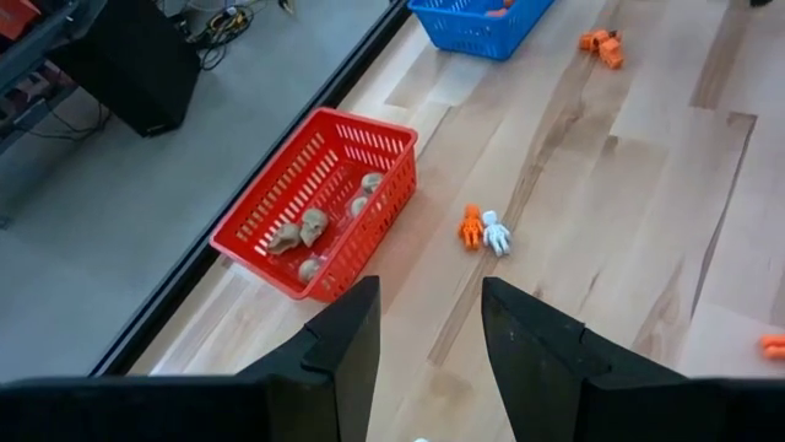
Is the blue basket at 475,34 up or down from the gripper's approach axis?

Up

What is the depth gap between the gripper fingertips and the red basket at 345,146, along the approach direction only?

Around 28.1cm

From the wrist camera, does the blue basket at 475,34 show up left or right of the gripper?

Right

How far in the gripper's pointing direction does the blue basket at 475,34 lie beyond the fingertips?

Around 32.7cm

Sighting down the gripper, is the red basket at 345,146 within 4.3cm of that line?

Nope

